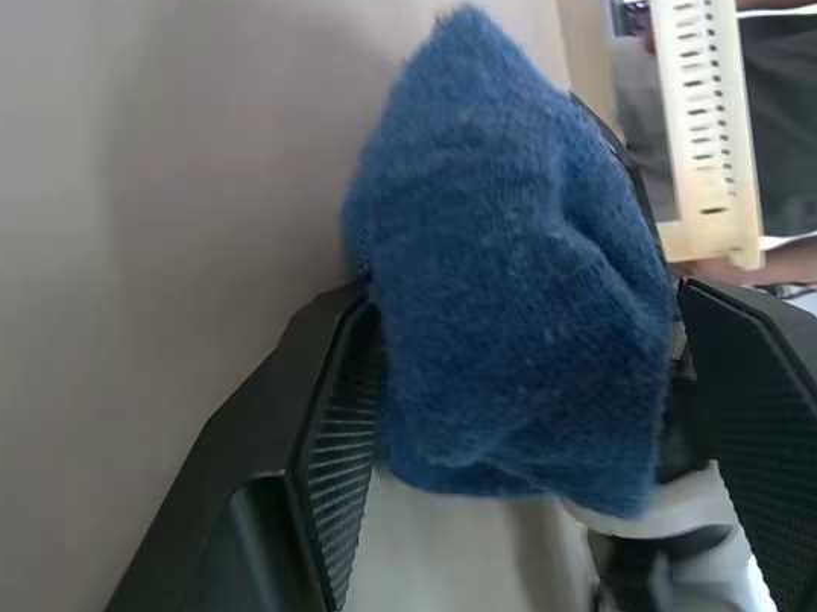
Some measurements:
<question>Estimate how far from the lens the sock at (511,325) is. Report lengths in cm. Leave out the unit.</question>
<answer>7.9</answer>
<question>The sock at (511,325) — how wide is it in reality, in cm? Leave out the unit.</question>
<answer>4.3</answer>
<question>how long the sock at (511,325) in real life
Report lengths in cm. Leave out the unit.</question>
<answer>7.8</answer>
